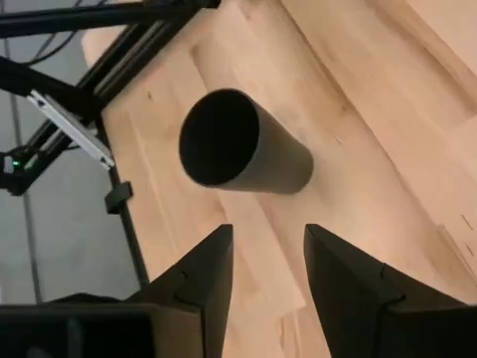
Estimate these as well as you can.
Q: What forward advance puts the fingertips level with the tall black cup at (x=240, y=144)?
A: 204 mm ahead.
Q: Hey, is the hand aimed at the tall black cup at (x=240, y=144) to within about 11 mm?
A: nope
